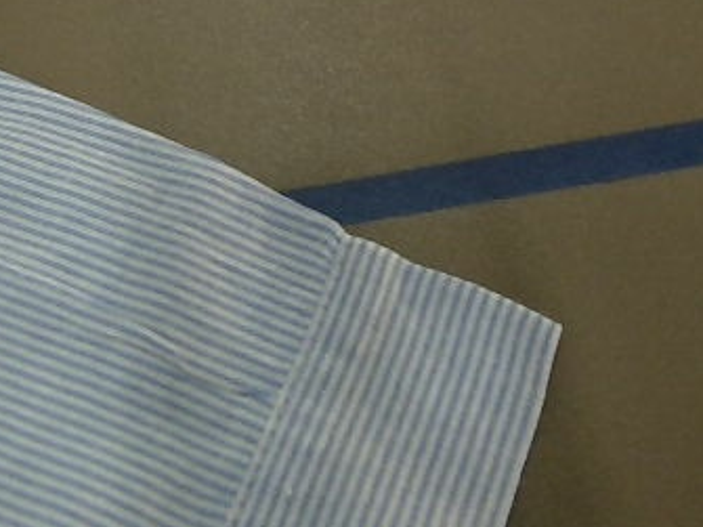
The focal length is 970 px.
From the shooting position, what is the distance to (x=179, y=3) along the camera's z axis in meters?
0.220

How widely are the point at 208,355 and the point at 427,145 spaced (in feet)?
0.204

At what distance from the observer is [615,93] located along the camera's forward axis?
206mm

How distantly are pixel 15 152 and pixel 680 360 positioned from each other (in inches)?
5.51

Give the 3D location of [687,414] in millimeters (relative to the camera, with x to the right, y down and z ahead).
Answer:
(58, 26, 182)

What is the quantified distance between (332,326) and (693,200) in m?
0.074

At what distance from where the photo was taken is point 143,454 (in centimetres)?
18.3

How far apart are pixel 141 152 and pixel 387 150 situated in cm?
5.3

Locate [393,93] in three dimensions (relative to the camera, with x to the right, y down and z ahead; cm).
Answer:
(0.9, -3.6, 20.9)

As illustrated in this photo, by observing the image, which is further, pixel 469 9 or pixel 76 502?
pixel 469 9

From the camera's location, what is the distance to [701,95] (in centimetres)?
20.5

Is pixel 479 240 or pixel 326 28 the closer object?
pixel 479 240

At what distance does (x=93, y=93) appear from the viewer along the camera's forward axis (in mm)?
213

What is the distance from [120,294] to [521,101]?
0.301 ft

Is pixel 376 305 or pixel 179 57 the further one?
pixel 179 57

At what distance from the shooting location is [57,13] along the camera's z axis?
0.221 m

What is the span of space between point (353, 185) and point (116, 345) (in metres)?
0.058

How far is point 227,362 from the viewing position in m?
0.188

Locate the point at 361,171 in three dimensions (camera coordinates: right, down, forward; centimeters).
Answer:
(0.2, -1.9, 20.2)

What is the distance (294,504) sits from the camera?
0.581ft

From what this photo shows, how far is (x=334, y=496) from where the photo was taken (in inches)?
7.01
